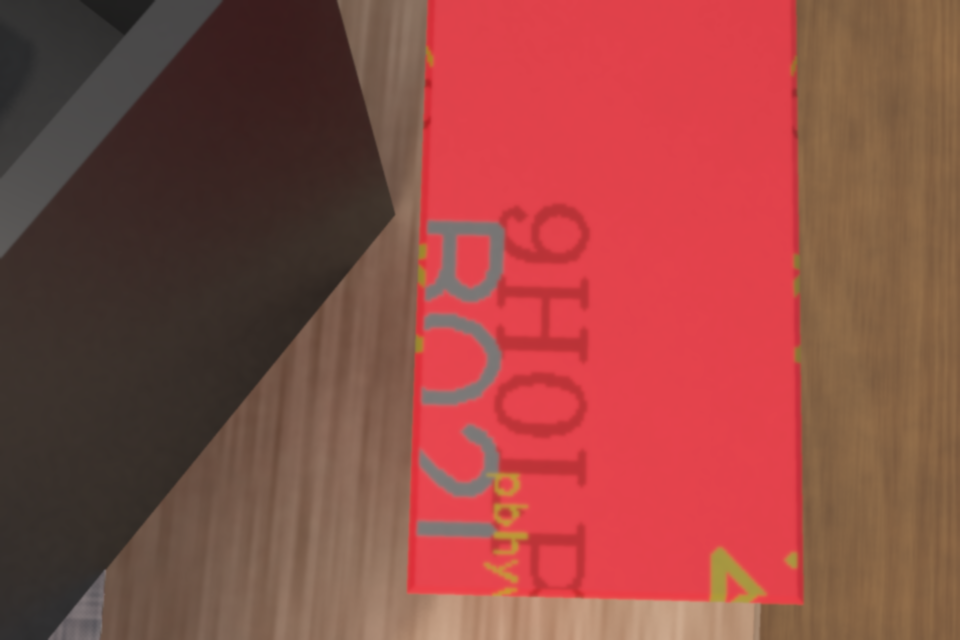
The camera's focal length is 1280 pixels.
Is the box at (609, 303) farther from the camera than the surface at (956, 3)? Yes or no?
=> No
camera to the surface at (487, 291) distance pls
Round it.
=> The surface at (487, 291) sits about 5 inches away.
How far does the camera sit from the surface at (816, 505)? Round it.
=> 39 inches, roughly.
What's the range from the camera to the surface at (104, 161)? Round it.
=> Its depth is about 6 inches.
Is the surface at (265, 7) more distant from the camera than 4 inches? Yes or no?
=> Yes
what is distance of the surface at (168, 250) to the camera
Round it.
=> About 8 inches.
